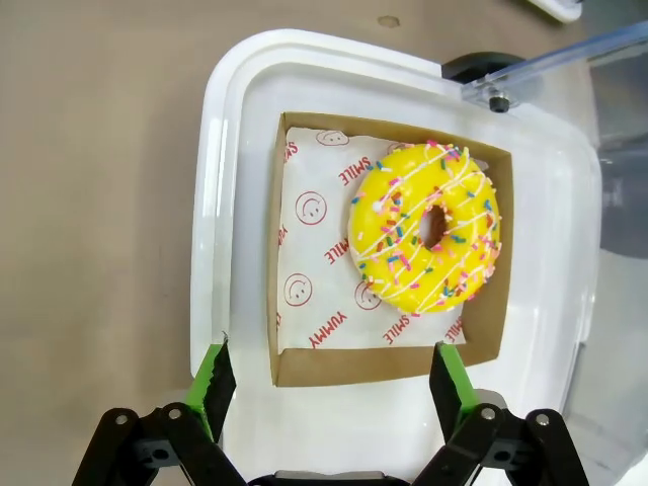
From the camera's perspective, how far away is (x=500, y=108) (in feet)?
0.582

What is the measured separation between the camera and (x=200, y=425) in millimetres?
88

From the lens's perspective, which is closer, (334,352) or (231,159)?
(231,159)

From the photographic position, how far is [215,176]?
0.527ft

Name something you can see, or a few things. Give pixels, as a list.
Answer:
- yellow sprinkled donut (426, 239)

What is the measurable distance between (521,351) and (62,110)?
354 millimetres

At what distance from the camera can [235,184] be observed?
0.173m

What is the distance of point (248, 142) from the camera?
0.173 m

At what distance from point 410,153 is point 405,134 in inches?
0.60

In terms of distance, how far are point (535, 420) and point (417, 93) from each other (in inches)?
6.88

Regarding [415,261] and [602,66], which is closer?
[602,66]

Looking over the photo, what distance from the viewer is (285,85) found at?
17.5 centimetres

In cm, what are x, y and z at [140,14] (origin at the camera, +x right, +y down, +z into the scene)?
(-10.8, -13.8, 16.3)

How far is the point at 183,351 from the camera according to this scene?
187 millimetres

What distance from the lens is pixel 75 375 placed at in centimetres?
16.9

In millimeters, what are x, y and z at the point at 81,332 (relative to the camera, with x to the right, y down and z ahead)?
(-135, 45, 169)

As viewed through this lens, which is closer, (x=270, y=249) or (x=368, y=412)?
(x=270, y=249)
